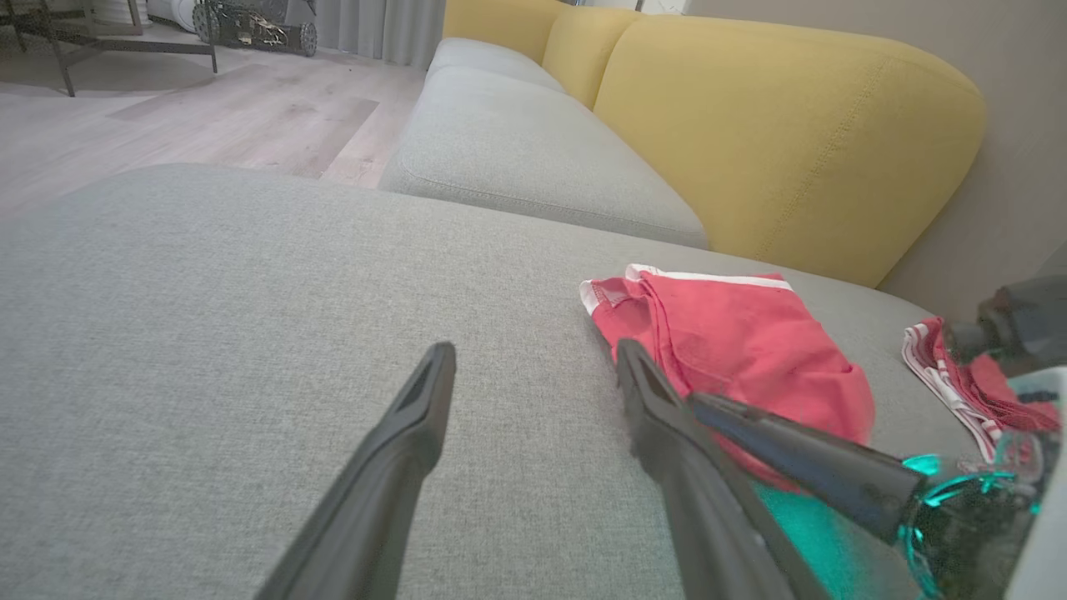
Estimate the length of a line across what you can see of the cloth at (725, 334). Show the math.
Real span ≈ 17.8 cm
Edge pixels: (581, 296), (862, 370)
Span in the image = √((862 − 581)² + (370 − 296)²) = 291 px
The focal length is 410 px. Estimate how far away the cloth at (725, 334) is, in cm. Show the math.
Distance = focal length × real span / span in the image = 410 × 17.8 / 291 = 25.1 cm
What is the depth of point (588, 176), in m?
0.68
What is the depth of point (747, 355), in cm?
23.4
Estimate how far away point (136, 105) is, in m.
1.34
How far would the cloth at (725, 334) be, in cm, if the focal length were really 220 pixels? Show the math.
Distance = focal length × real span / span in the image = 220 × 17.8 / 291 = 13.5 cm
